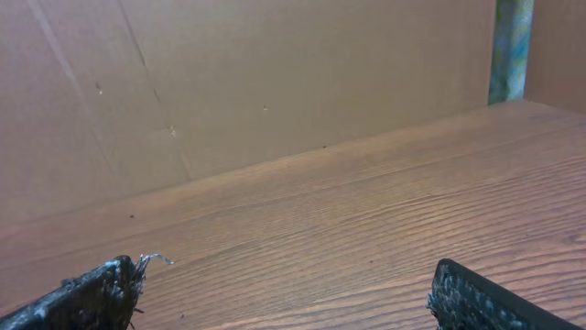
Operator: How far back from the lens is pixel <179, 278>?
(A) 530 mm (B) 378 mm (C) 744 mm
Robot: (B)
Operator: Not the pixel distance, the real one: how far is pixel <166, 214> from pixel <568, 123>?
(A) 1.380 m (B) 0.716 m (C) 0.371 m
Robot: (B)
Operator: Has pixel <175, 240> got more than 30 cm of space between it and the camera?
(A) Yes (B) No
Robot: (A)
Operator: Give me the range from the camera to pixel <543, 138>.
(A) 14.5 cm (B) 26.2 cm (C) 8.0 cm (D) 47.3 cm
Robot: (D)
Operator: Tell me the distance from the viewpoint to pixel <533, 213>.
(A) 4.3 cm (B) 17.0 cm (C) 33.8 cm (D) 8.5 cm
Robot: (C)
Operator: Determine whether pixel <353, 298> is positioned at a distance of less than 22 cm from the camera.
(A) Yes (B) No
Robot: (B)
